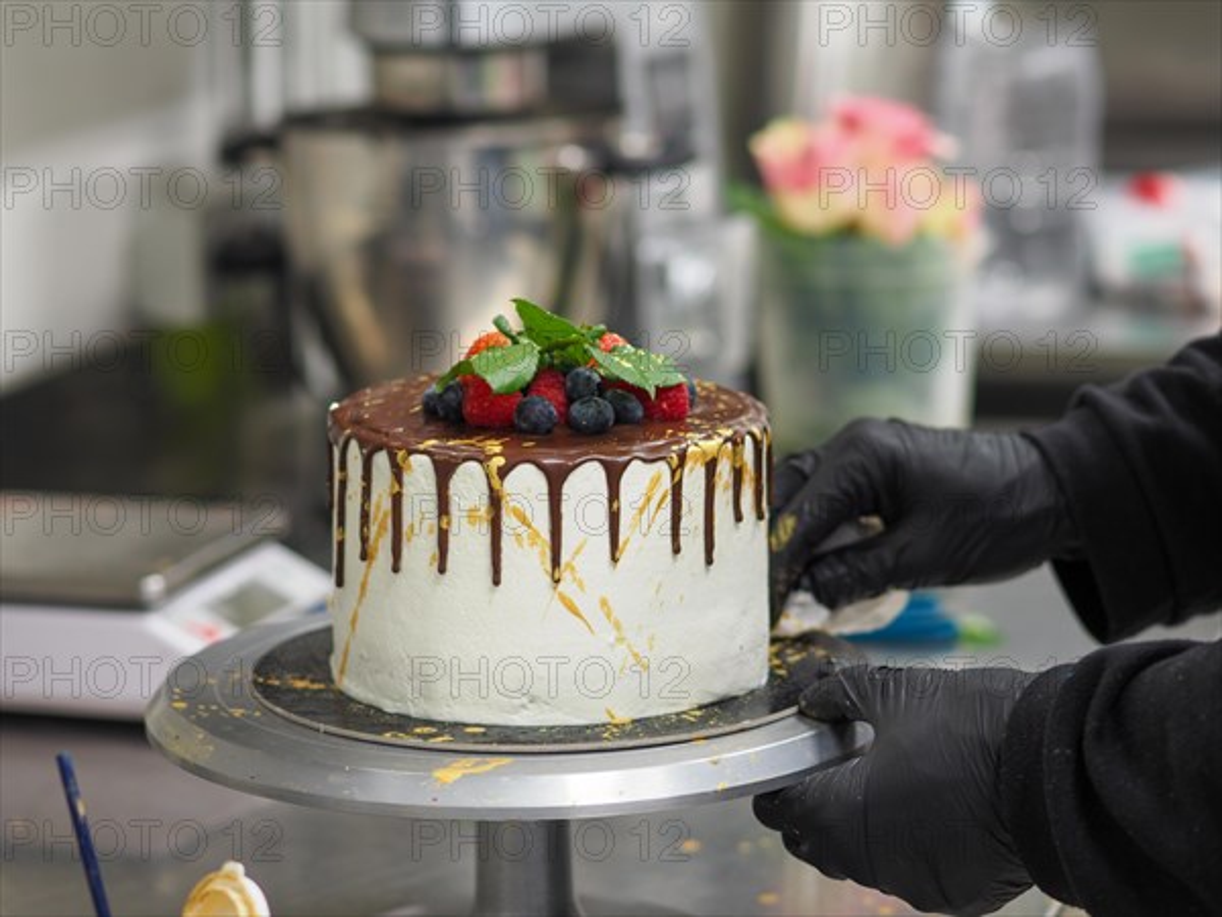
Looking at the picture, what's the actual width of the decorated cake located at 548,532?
about 0.6 ft
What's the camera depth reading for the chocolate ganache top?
about 4.0 ft
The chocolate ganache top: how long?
about 0.6 ft
